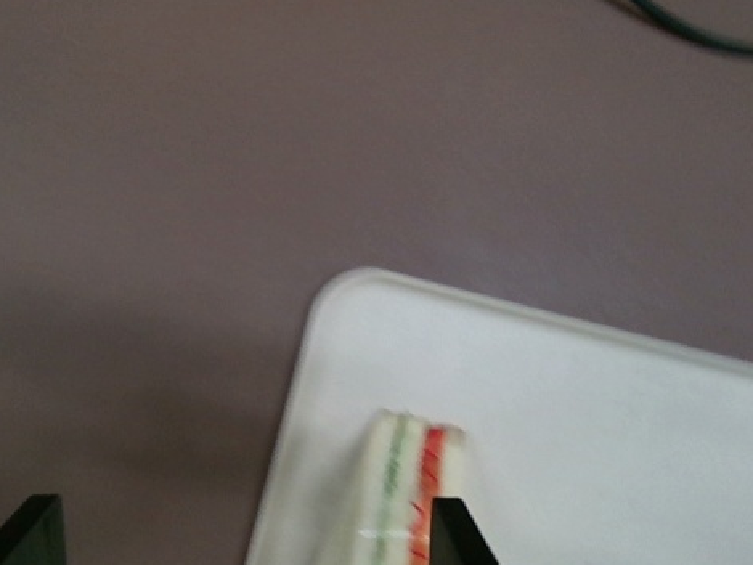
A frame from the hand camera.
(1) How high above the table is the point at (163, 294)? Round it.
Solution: 0 inches.
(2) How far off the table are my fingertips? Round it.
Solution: 8 inches.
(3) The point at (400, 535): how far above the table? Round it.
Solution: 2 inches.
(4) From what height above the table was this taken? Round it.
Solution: 14 inches.
